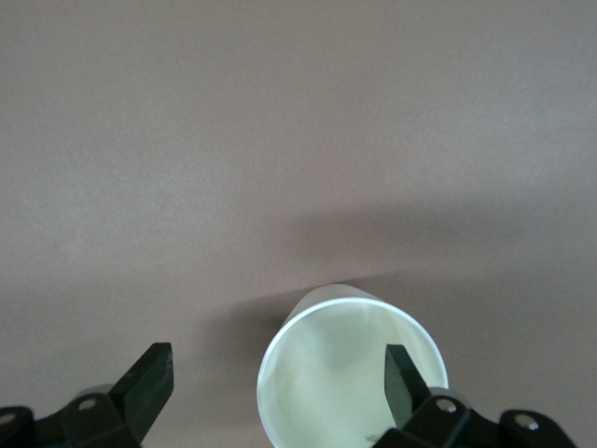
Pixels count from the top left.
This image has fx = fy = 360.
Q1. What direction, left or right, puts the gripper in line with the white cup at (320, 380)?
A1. Right, I think.

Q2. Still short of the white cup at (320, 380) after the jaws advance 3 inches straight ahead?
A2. no

